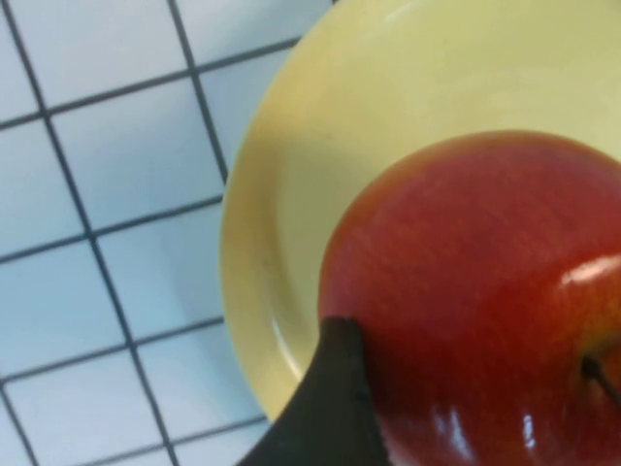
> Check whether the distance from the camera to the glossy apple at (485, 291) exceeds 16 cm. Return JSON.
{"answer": false}
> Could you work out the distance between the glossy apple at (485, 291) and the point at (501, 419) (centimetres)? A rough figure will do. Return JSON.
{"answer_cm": 2}
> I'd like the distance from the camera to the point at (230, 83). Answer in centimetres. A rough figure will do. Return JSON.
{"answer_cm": 19}
